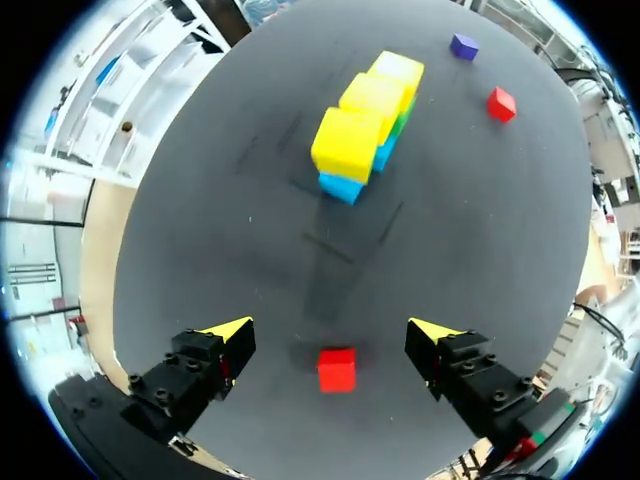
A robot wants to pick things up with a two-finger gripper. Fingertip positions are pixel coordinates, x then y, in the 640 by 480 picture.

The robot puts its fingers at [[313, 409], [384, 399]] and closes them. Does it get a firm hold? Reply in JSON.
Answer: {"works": false, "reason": "misses"}

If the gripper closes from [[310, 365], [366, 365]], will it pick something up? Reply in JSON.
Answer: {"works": true}

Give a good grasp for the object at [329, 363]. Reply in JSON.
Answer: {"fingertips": [[310, 365], [366, 365]]}

